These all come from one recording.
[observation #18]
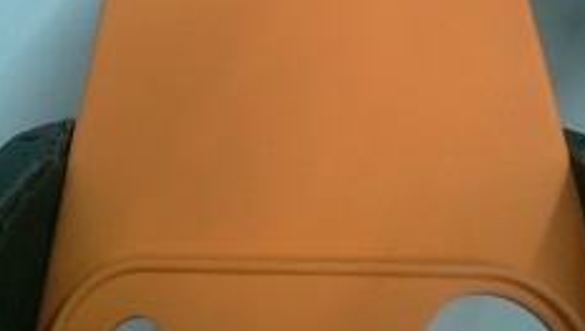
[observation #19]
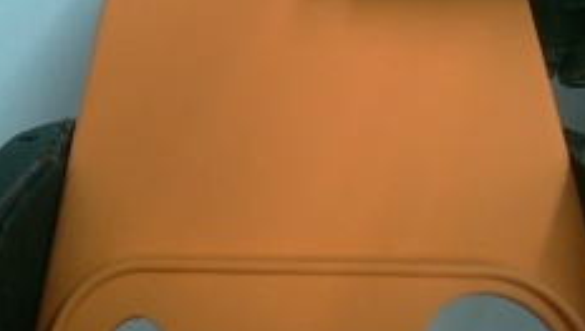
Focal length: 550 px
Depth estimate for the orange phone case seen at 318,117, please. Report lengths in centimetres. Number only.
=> 7.7
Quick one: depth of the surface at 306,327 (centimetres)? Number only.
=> 6.8
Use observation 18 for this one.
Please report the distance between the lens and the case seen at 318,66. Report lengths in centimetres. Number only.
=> 8.1
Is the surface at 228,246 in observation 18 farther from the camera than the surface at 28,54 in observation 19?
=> nope
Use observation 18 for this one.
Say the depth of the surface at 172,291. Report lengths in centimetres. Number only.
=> 6.8
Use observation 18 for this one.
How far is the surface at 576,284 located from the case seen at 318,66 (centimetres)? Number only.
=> 4.4
